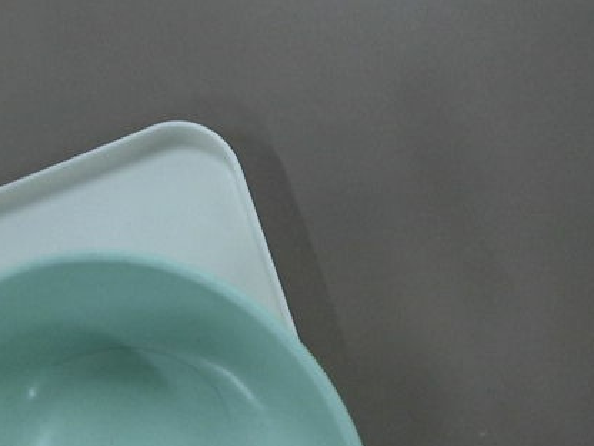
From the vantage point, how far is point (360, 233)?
1.028 ft

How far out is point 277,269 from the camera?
32.1 centimetres

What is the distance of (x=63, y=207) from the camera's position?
1.128 ft

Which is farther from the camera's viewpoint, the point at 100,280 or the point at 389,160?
the point at 389,160

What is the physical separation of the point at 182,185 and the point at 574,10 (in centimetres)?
20.4

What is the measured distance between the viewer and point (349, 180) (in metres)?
0.315

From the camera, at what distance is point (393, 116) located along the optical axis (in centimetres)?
31.1

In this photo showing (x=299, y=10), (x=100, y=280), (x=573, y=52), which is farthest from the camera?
(x=299, y=10)

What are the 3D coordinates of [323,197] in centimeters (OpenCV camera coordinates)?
(1.3, -1.2, 31.7)

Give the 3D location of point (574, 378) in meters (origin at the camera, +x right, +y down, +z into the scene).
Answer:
(0.122, 0.068, 0.292)

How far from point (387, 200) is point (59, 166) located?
16.6cm

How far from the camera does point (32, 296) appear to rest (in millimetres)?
214

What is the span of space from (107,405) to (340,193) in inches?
5.59

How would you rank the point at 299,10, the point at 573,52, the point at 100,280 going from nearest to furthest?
the point at 100,280 → the point at 573,52 → the point at 299,10

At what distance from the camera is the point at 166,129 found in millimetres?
324

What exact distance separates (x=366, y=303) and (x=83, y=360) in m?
0.132

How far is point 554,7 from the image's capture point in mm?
297

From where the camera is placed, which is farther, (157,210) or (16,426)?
(157,210)

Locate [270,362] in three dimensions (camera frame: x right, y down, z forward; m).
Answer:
(-0.008, 0.044, 0.214)

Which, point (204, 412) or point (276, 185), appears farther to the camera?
point (276, 185)

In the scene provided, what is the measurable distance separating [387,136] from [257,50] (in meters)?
0.079

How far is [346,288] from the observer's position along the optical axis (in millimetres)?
314

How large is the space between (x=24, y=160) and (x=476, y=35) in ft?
0.783
